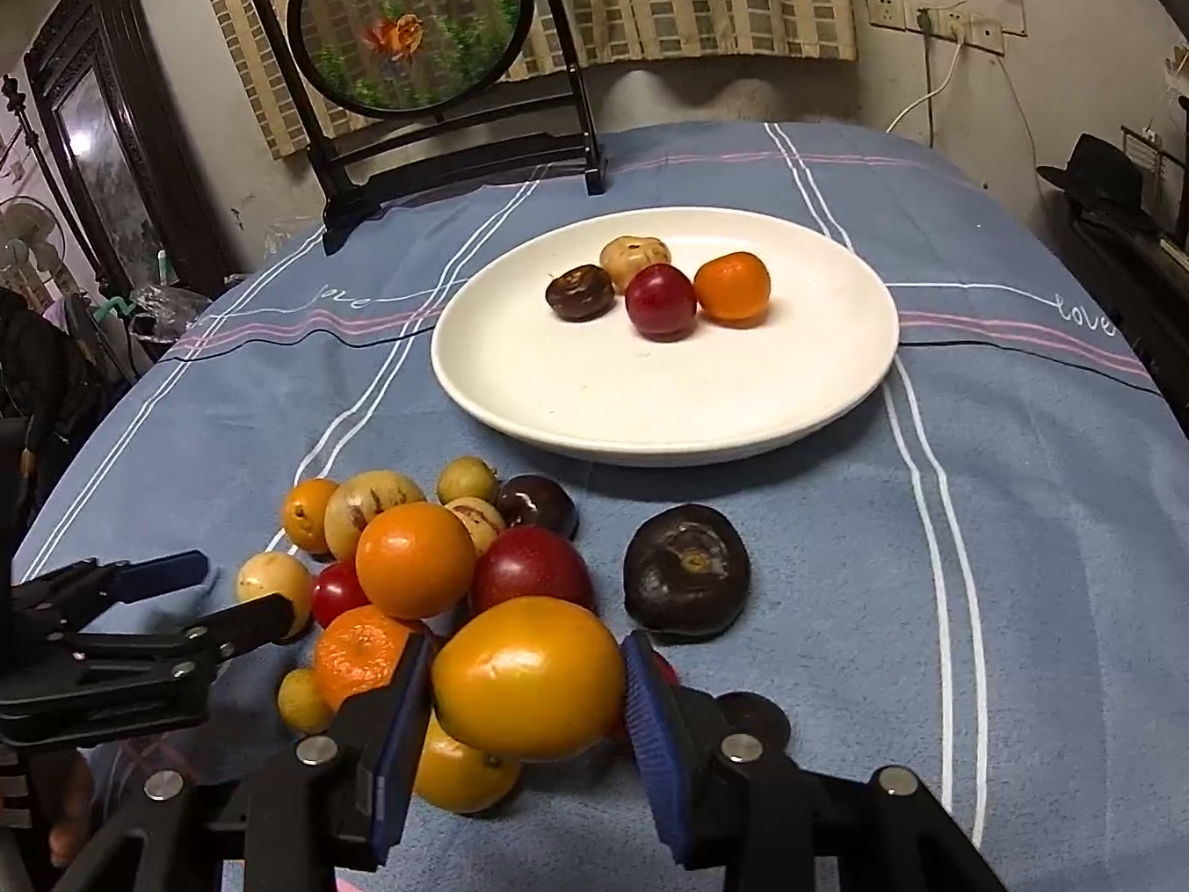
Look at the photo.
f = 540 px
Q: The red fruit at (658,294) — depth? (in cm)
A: 26.3 centimeters or so.
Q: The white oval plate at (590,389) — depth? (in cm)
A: 27.0 centimeters or so.
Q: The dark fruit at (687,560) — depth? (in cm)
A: 17.5 centimeters or so.
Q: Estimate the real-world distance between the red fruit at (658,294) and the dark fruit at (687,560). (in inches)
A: Best guess: 6.2 inches.
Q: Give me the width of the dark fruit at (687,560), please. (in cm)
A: 4.3 centimeters or so.
